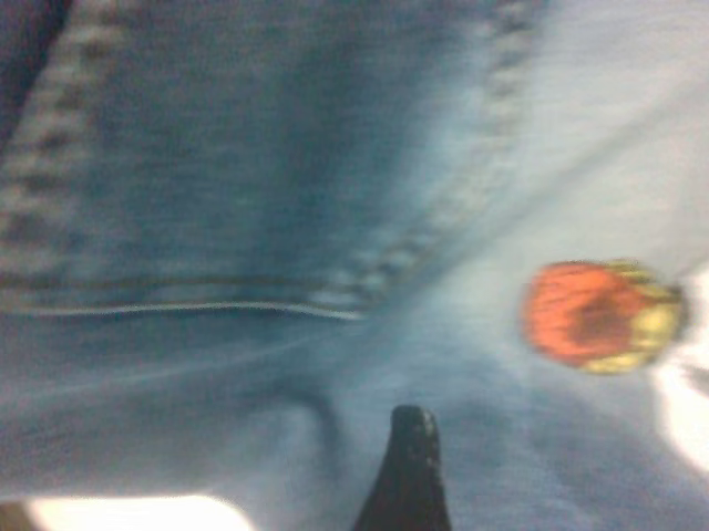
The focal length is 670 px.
1. Report the depth value at pixel x=414, y=486. Reply in plain English.
It's about 95 millimetres away.
2. From pixel x=421, y=464, how far is pixel x=428, y=490? Reply in plain English.
Close to 7 millimetres.
3. Let me know the depth of pixel x=421, y=464. Reply in plain English.
101 millimetres or so.
4. Along the viewing direction, how far away is pixel x=428, y=490? Reply in plain English.
94 millimetres from the camera.
5. From this vantage point, how far off is pixel x=407, y=459? Reply in plain English.
Looks like 103 millimetres.
6. From pixel x=414, y=486, how far is pixel x=428, y=439? Reply in plain English.
Close to 15 millimetres.
